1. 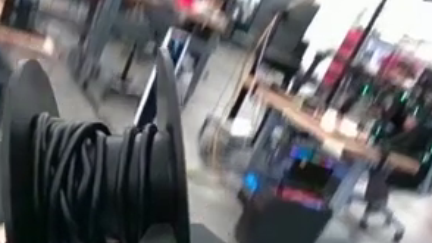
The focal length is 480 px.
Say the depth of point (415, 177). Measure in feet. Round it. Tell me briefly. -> 12 ft or so.
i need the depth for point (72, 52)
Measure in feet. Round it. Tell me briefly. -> I'd say 15 ft.
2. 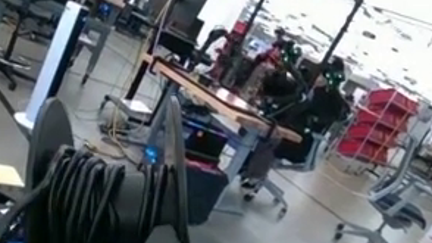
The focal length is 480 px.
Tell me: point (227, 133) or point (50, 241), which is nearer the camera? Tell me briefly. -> Point (50, 241) is nearer.
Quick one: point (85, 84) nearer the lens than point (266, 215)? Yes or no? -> No.
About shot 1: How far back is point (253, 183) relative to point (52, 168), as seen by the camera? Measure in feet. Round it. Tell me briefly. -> It's 11 ft farther away.
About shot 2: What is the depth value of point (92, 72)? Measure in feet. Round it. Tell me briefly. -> I'd say 17 ft.
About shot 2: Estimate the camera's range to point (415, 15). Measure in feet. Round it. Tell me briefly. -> That's 17 ft.
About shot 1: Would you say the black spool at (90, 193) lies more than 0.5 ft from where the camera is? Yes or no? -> No.
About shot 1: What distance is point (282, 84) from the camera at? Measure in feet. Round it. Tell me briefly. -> It's about 13 ft away.
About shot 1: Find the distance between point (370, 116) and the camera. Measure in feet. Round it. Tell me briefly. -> Roughly 12 ft from the viewpoint.
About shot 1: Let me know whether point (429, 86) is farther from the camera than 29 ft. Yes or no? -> No.
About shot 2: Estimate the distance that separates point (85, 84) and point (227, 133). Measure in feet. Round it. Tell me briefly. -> roughly 7 ft
